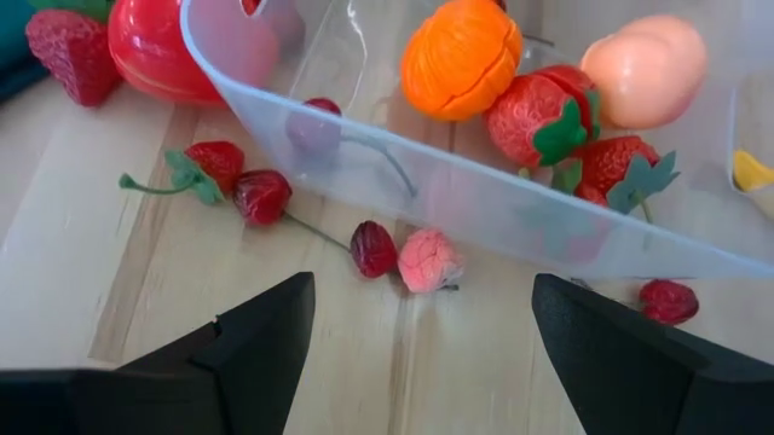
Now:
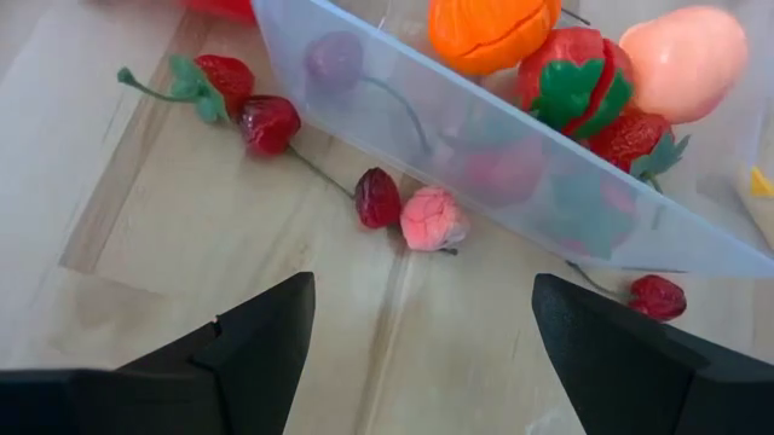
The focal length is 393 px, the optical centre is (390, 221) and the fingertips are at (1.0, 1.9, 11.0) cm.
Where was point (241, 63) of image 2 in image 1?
[230, 144]
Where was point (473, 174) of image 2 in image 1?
[461, 211]
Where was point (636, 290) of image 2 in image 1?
[645, 297]
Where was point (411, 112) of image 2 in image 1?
[393, 161]
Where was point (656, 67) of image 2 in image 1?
[621, 80]
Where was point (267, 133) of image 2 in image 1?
[261, 206]
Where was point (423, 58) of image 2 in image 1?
[388, 136]
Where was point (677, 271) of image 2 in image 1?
[683, 278]
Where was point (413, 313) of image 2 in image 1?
[425, 350]
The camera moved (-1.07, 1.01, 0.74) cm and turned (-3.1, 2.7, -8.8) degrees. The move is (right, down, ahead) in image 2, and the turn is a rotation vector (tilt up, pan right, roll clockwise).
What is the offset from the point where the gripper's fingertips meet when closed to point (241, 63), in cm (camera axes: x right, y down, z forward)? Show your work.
Match in image 1: (230, 144)
Lens distortion: small
With the camera's turn undone = (230, 144) rotated by (3.1, -2.7, 8.8) degrees = (222, 94)
Shift in y = 94 - 63 = 31 px
Pixels from centre = 94 - 221 = -127 px
Depth = (focal length · move down - pixels from centre · move ahead) / shift = (393 · 1.01 - (-127) · 0.74) / 31 = (396.93 - (-93.98)) / 31 = 490.91 / 31 = 15.8 cm
Right of the camera = (x - centre x) · depth / focal length = (241 - 390) · 15.8 / 393 = -6.0 cm
Down from the camera = (y - centre y) · depth / focal length = (63 - 221) · 15.8 / 393 = -6.4 cm
Offset = (right, down, depth) - fingertips = (-6.0, -6.4, 15.8) - (1.0, 1.9, 11.0) = (-7.0, -8.3, 4.8) cm
Between the fingers? no
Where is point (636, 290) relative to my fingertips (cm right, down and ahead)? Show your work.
Match in image 1: (645, 297)
Lens distortion: small
With the camera's turn undone = (645, 297) rotated by (3.1, -2.7, 8.8) degrees = (605, 309)
Shift in x = 605 - 636 = -31 px
Pixels from centre = 605 - 390 = 215 px
Depth = (focal length · move right - pixels from centre · move ahead) / shift = (393 · (-1.07) - 215 · 0.74) / (-31) = (-420.51 - 159.1) / (-31) = -579.61 / (-31) = 18.7 cm
Right of the camera ≈ 11.9 cm
Down from the camera ≈ 3.3 cm
Offset = (right, down, depth) - fingertips = (11.9, 3.3, 18.7) - (1.0, 1.9, 11.0) = (10.9, 1.4, 7.7) cm
Between the fingers? no
